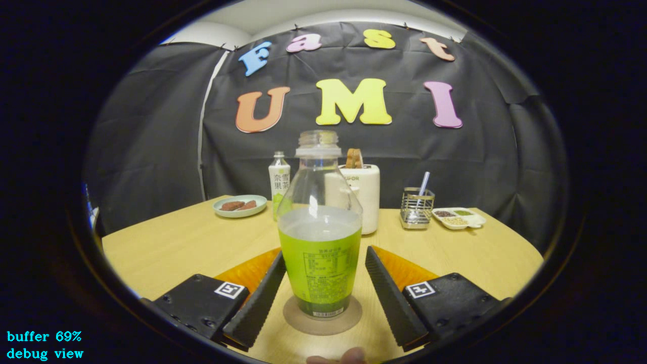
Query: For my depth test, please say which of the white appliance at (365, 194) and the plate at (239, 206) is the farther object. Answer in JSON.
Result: {"estimate": "plate"}
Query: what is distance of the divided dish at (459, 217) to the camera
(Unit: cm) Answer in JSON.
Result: {"estimate_cm": 34.4}
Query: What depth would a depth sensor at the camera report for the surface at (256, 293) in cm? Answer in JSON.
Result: {"estimate_cm": 6.8}
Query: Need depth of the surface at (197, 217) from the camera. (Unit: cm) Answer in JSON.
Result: {"estimate_cm": 39.7}
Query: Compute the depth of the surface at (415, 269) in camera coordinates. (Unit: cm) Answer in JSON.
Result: {"estimate_cm": 9.4}
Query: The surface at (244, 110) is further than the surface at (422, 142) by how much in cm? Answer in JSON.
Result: {"estimate_cm": 13.0}
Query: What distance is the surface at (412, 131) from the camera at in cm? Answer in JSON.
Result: {"estimate_cm": 57.3}
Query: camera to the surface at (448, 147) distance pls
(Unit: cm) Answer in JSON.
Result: {"estimate_cm": 52.7}
